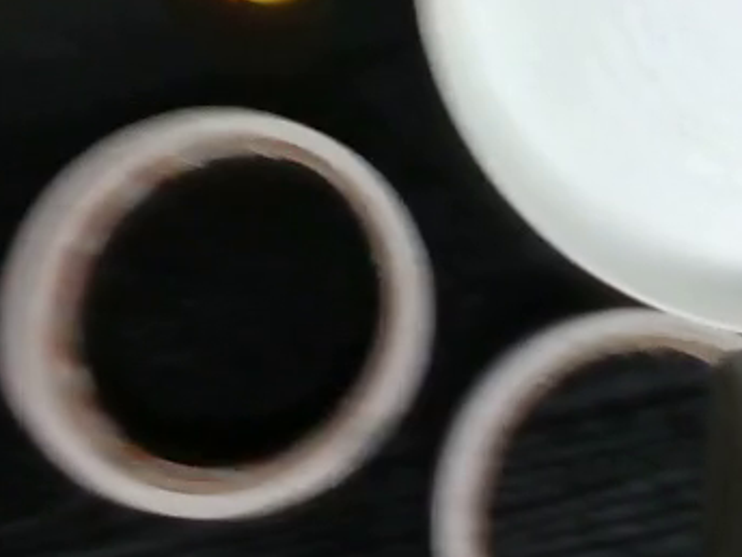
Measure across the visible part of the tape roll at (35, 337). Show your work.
Real size ≈ 9.8 cm
Edges: (213, 111), (213, 519)
Size in pixels = 519 - 111 = 408 px
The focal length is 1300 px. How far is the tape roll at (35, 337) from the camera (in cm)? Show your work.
Distance = focal length · real size / size in pixels = 1300 · 9.8 / 408 = 31.2 cm
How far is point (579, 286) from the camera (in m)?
0.34
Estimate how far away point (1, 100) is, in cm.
33.7
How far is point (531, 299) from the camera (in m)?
0.34
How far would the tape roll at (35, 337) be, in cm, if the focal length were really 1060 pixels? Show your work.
Distance = focal length · real size / size in pixels = 1060 · 9.8 / 408 = 25.5 cm
